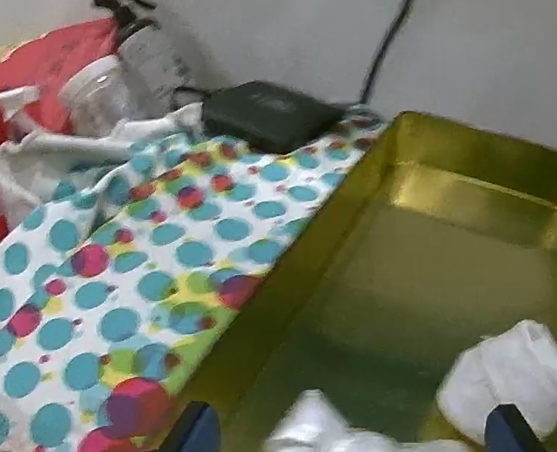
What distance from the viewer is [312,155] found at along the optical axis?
0.387m

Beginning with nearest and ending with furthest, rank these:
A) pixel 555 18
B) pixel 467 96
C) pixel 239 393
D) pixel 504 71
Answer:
1. pixel 239 393
2. pixel 555 18
3. pixel 504 71
4. pixel 467 96

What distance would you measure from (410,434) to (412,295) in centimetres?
8.9

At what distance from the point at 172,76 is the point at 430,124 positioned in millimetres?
274

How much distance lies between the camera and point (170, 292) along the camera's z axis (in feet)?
0.836

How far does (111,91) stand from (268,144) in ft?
0.538

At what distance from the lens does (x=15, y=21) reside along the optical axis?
0.598m

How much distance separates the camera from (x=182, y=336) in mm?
228

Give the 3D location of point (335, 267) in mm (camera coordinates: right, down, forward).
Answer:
(33, 24, 261)

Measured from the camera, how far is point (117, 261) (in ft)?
0.912

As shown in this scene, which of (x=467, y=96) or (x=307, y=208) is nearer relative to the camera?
(x=307, y=208)

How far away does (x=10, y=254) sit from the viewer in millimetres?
290

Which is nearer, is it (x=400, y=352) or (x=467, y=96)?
(x=400, y=352)

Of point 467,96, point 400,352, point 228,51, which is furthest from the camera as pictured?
point 228,51

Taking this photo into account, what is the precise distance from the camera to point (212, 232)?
301 mm

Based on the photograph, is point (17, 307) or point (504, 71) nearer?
point (17, 307)

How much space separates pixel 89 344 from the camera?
0.223m

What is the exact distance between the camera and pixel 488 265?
0.265 m

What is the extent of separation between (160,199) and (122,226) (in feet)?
0.122

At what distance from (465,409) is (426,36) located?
34.7cm

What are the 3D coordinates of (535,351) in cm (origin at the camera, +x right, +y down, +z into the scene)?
(9.9, 4.7, 15.1)

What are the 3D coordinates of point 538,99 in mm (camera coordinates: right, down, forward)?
(235, -127, 363)

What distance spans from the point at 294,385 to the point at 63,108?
369 millimetres
